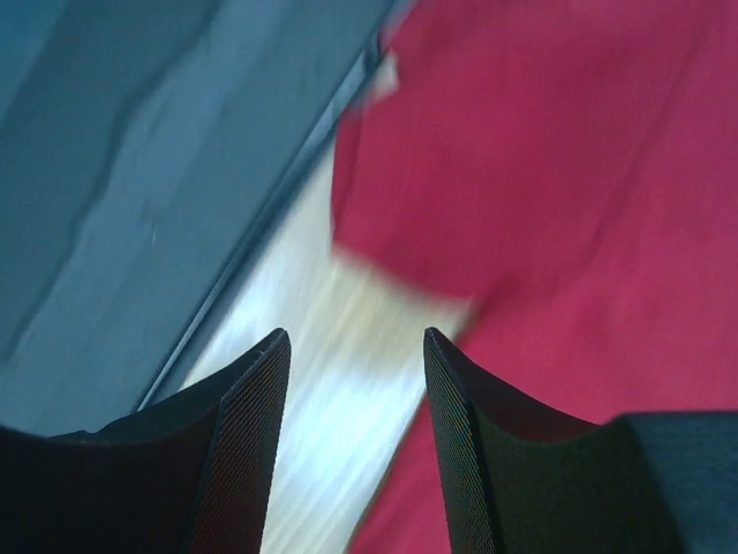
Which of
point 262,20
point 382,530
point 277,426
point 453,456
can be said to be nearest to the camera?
point 453,456

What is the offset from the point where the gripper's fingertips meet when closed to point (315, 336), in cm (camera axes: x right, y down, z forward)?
(-2.2, 0.9, 7.8)

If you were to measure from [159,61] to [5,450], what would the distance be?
21.6cm

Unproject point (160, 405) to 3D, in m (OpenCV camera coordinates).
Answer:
(-0.041, 0.025, 0.088)

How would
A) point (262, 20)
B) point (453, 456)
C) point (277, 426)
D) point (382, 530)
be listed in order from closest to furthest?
point (453, 456)
point (277, 426)
point (262, 20)
point (382, 530)

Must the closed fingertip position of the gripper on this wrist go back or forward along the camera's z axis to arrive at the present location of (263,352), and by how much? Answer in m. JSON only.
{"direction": "back", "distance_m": 0.028}

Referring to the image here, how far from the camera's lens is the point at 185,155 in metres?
0.215

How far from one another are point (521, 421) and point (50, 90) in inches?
9.81

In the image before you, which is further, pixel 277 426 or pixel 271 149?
pixel 271 149

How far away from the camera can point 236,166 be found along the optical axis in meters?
0.216

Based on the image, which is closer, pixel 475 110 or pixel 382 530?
pixel 475 110

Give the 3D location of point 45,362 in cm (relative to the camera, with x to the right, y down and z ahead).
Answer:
(-16.6, 4.2, 22.8)

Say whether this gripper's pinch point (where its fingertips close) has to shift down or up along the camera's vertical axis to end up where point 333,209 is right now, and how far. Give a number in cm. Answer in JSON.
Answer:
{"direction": "up", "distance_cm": 5.3}

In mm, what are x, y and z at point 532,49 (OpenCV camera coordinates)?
(74, -107, 208)

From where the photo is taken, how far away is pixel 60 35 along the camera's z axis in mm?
207

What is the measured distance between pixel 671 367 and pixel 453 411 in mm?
184

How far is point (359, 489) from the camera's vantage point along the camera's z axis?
0.237 m

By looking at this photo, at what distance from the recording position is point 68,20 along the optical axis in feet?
0.678

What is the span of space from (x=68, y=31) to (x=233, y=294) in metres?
0.143

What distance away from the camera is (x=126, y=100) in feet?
0.692

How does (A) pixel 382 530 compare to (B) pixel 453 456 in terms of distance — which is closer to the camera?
(B) pixel 453 456

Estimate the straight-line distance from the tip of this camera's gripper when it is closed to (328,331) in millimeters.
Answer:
80

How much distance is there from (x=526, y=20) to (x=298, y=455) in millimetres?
239

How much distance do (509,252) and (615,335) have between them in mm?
68

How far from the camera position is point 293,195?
218 mm

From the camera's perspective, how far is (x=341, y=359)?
22.9 centimetres

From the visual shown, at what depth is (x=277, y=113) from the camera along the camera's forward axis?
21.2cm
